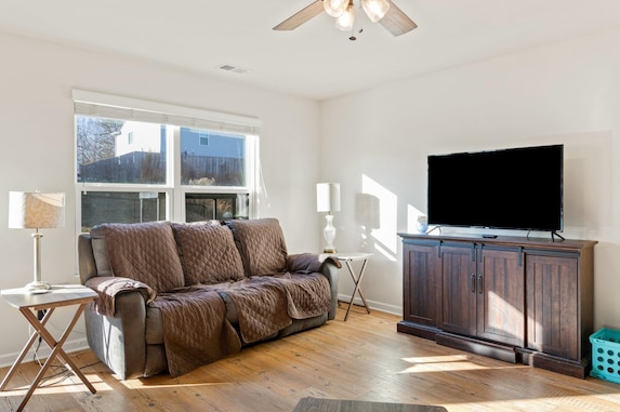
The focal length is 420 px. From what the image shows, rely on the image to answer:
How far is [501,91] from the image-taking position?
374 cm

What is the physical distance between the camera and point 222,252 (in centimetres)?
401

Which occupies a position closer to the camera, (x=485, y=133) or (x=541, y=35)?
(x=541, y=35)

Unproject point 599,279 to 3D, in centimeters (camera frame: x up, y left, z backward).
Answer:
(-56, -222, -319)

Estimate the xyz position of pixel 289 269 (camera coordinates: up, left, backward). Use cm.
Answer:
(-66, 21, -442)

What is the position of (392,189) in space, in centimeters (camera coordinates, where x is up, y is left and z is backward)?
(18, -90, -463)

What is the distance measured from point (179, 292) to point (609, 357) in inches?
126

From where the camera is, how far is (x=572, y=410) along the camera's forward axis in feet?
8.03

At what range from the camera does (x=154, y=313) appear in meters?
2.96

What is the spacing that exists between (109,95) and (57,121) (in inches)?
18.7

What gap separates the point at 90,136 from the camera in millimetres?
3774

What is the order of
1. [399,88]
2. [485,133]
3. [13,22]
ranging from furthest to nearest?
1. [399,88]
2. [485,133]
3. [13,22]

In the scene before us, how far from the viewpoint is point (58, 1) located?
9.13 feet

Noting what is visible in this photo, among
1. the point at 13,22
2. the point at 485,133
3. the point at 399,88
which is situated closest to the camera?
the point at 13,22

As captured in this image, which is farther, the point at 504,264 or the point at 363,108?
the point at 363,108

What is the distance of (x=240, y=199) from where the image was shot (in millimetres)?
4842

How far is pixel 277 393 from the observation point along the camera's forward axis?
2.75m

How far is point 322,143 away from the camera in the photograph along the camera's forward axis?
5481mm

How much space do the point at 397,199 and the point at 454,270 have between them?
122 cm

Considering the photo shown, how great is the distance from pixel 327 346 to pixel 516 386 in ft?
4.82

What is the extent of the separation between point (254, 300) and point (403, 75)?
2.68m

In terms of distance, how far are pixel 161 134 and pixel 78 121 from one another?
74 cm

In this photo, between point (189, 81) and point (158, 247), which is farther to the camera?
point (189, 81)
